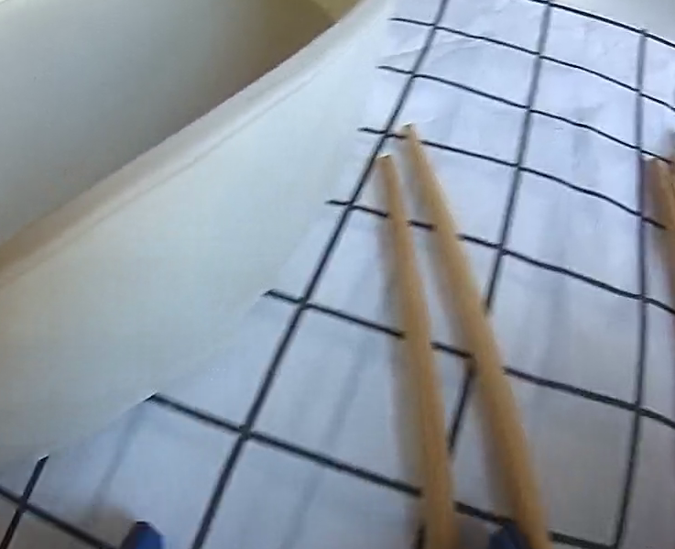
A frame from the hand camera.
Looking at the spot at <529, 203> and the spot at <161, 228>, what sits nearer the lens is the spot at <161, 228>.
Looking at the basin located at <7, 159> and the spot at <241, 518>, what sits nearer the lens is the spot at <241, 518>.
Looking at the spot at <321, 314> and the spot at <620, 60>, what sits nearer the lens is the spot at <321, 314>.
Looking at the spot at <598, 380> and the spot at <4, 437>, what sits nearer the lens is the spot at <4, 437>.
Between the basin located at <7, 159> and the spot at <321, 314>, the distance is 0.11 m.
